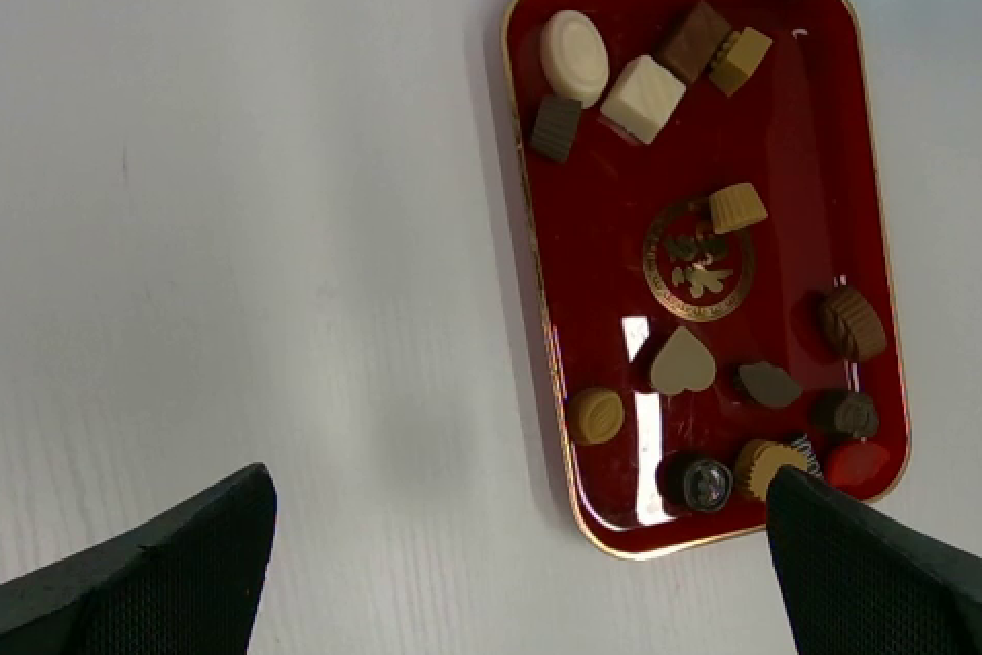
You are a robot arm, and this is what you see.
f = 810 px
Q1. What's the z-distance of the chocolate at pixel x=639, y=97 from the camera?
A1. 33.0 cm.

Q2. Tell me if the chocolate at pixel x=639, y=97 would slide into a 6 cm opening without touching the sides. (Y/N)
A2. Y.

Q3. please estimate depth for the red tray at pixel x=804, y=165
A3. 36.8 cm.

